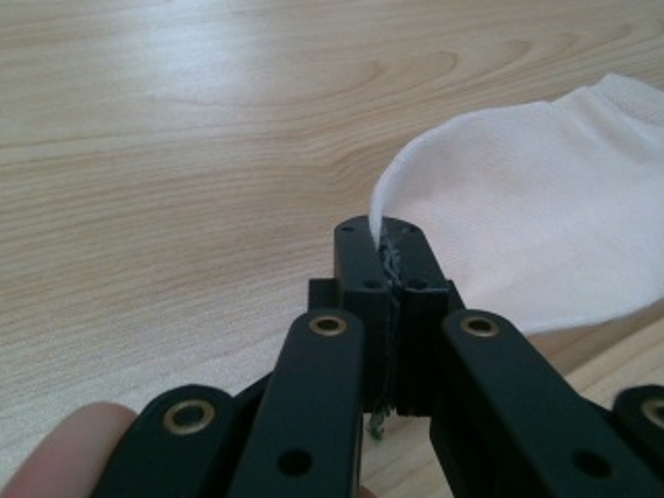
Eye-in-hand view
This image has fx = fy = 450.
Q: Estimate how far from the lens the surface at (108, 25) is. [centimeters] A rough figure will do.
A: The camera is 18 centimeters from the surface at (108, 25).
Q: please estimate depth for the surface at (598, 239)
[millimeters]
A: Looks like 156 millimeters.
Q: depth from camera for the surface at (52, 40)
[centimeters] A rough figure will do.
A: Roughly 17 centimeters.
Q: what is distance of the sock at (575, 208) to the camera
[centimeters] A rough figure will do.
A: 16 centimeters, roughly.
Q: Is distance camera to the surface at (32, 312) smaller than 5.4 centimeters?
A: no
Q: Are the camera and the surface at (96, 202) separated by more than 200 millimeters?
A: no
